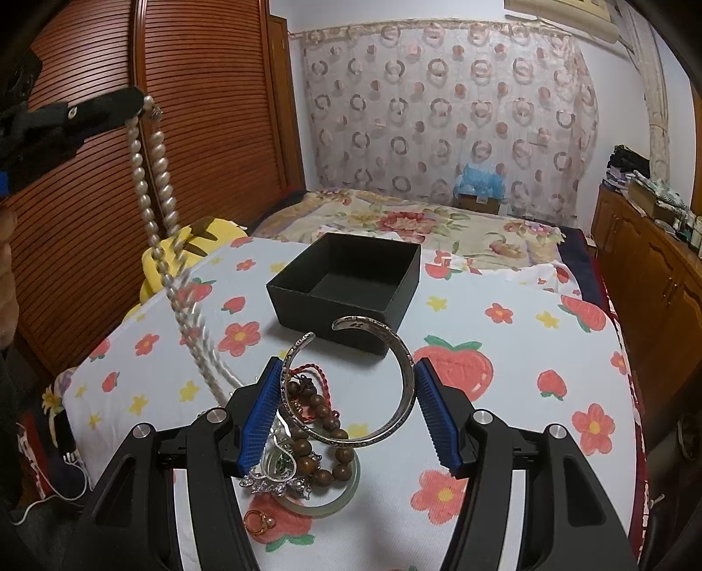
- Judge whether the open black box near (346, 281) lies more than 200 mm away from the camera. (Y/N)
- Y.
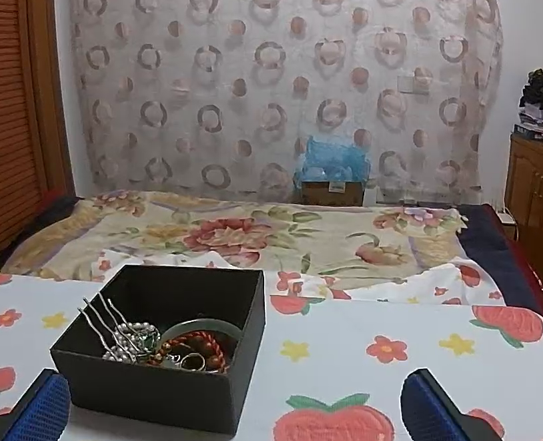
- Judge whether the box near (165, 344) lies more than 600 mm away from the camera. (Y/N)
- N.
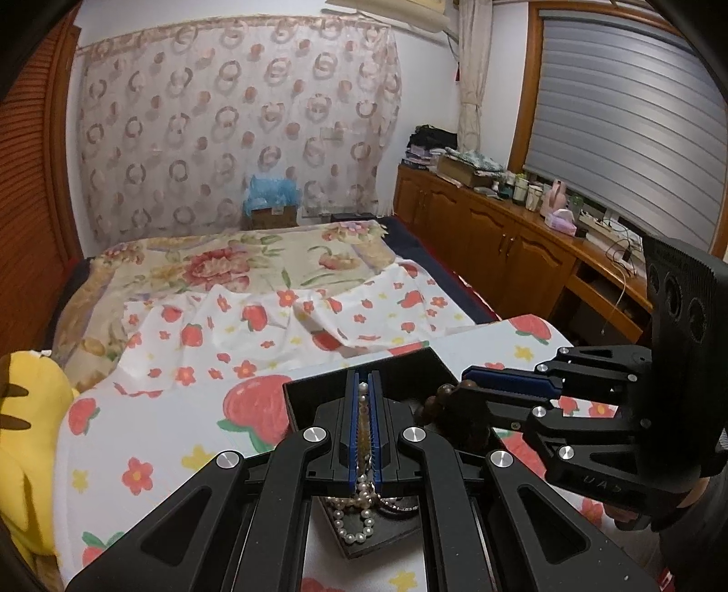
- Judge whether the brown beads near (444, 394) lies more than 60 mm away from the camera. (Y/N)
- Y.
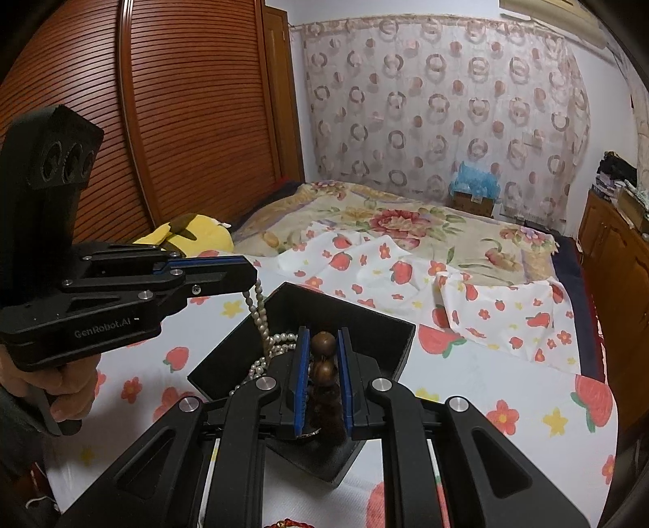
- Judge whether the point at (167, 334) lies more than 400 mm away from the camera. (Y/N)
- N.
